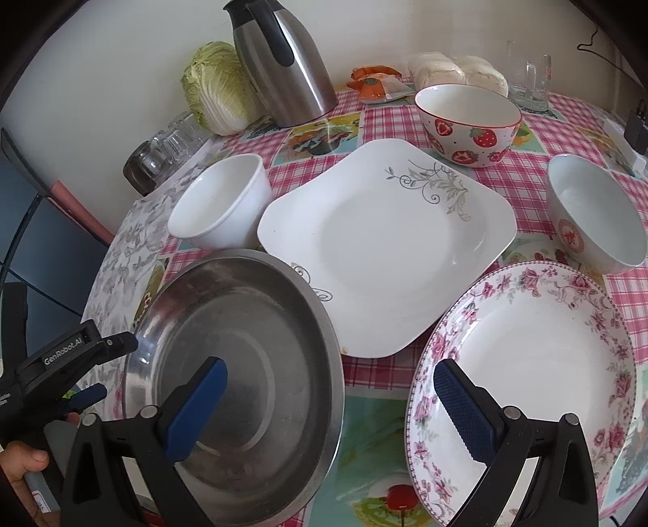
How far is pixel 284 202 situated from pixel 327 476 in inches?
8.75

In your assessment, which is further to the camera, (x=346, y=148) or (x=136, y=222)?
(x=136, y=222)

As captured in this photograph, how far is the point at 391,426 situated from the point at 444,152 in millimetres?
244

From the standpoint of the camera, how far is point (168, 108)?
46.4 centimetres

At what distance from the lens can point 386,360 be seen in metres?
0.16

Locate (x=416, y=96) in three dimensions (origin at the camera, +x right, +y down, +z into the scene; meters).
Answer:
(0.091, -0.194, 0.189)

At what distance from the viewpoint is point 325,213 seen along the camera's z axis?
0.724ft

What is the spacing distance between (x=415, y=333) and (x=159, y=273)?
0.33m

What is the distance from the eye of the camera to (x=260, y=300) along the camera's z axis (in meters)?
0.20

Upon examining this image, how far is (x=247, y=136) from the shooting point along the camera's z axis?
40.4cm

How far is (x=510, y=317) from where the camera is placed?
13.1 centimetres

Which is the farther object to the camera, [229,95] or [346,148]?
[229,95]

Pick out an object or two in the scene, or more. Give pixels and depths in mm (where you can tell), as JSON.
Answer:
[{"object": "white bowl", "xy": [220, 202], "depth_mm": 274}, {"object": "pale bowl", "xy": [595, 211]}, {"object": "strawberry bowl", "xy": [469, 121]}, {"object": "steel thermos jug", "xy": [284, 60]}, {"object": "white square plate", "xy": [384, 243], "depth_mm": 191}, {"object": "glass", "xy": [529, 79]}]

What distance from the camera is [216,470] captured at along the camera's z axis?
0.15 metres

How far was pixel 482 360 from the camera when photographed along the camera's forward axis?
12.8 cm

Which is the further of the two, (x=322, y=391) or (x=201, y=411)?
(x=322, y=391)

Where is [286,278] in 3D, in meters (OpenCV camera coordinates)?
(-0.030, -0.005, 0.173)

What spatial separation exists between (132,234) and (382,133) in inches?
20.28
